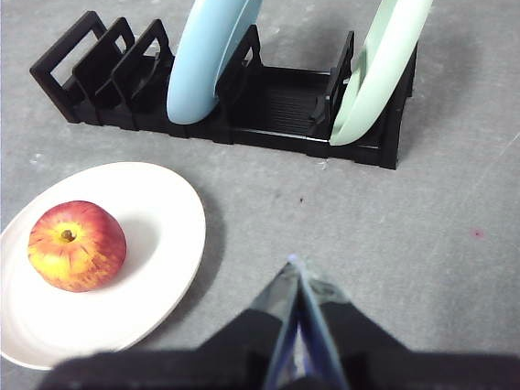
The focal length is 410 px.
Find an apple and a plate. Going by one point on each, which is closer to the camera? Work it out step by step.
Apple: pixel (76, 245), depth ≈ 32.1 cm
Plate: pixel (155, 238), depth ≈ 39.2 cm
Compare the depths: 32.1 < 39.2
Answer: apple
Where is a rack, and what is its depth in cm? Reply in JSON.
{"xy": [274, 109], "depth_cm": 47.6}
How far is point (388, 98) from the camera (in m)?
0.324
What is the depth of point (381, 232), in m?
0.372
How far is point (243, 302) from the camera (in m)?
0.350
